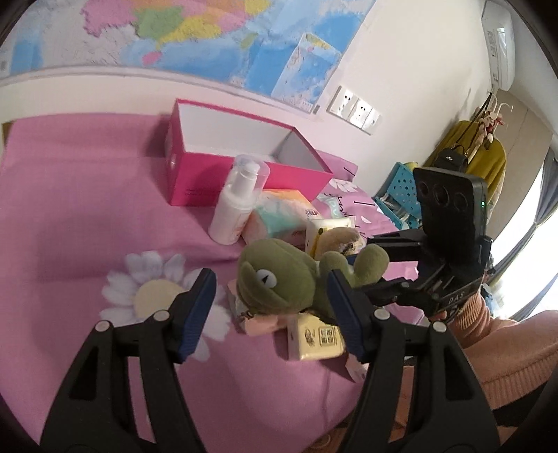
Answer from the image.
Q1. Give me the range from the camera to the pump bottle located at (237, 206). [inches]
A1. 9.3 inches

Q2. Which one is more in the foreground, the spot at (387, 58) or the open pink box located at (200, 177)?
A2. the open pink box located at (200, 177)

Q3. What's the range from the camera to the spot at (399, 159), in inches?
A3. 33.5 inches

Q4. Depth difference? the spot at (226, 114) vs. the spot at (226, 186). [inches]
A4. 5.4 inches

Q5. Is the spot at (163, 278) nearer than 4 inches to the camera or not? Reply YES or NO.
A5. NO

Q6. If you stretched a string from the spot at (296, 121) straight to the pump bottle located at (237, 206), how long would it be, in inches?
A6. 14.5 inches

Q7. Length of the straight line joining the spot at (163, 278) and the open pink box located at (200, 177), in inches?
A7. 5.3 inches

Q8. which one is more distant the spot at (296, 121) or the spot at (99, 221)
A8. the spot at (296, 121)

